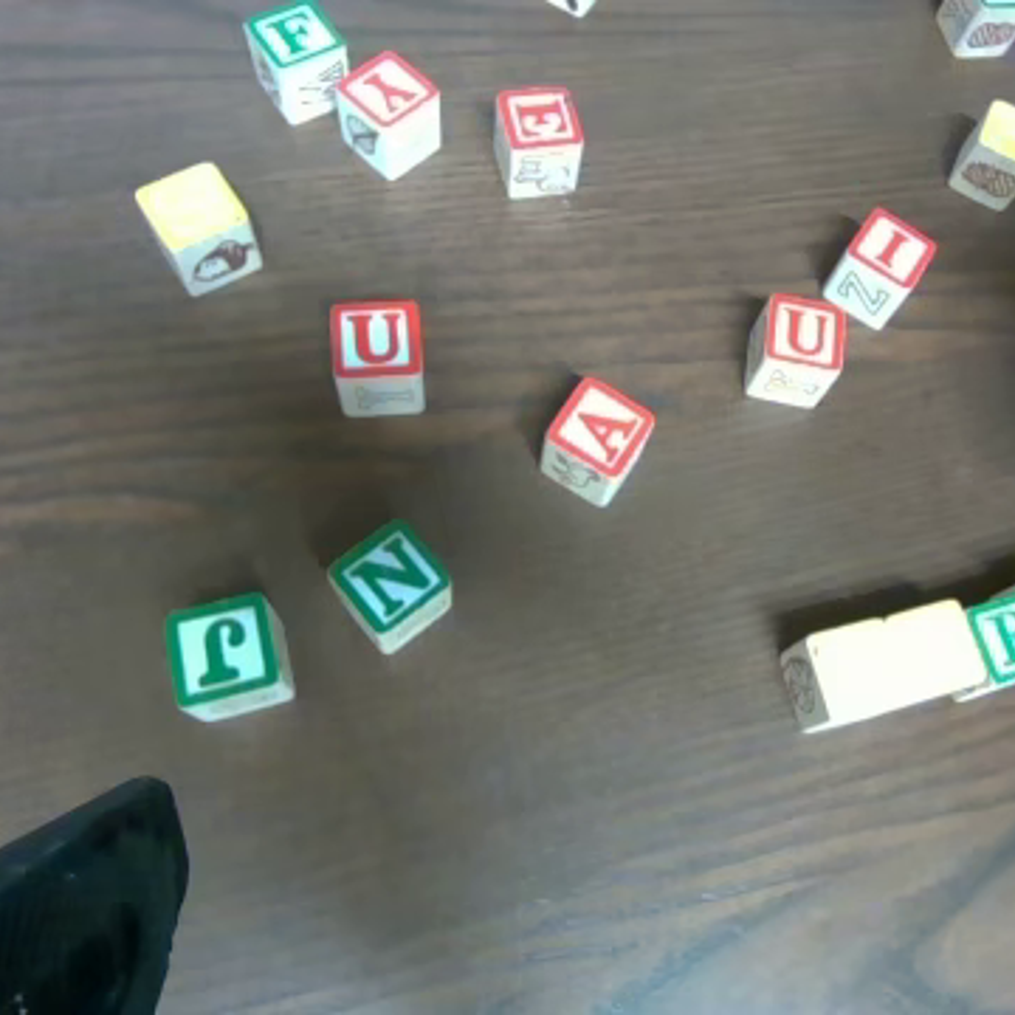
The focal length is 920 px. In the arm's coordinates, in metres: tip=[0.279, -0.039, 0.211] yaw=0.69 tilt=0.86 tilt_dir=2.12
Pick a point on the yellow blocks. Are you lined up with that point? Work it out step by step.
Yellow blocks: at (881, 669)
Spot straight below the gripper: (502, 870)
Offset right in the picture: about 0.120 m
Offset up in the picture: about 0.063 m
Picture right, in the arm's axes = (cos(yaw), sin(yaw)) = (cos(0.69), sin(0.69)) = (0.771, 0.637)
Picture up, in the arm's axes = (-sin(yaw), cos(yaw)) = (-0.637, 0.771)
Move = offset right * picture right + offset up * picture up = 0.120 * (0.771, 0.637) + 0.063 * (-0.637, 0.771) = (0.052, 0.125) m
Target = tip + move = (0.279, -0.039) + (0.052, 0.125) = (0.331, 0.086) m
Length of the move = sqrt(0.052^2 + 0.125^2) = 0.135 m
Lined up (within 0.02 m)? 0.135 >= 0.02, so no
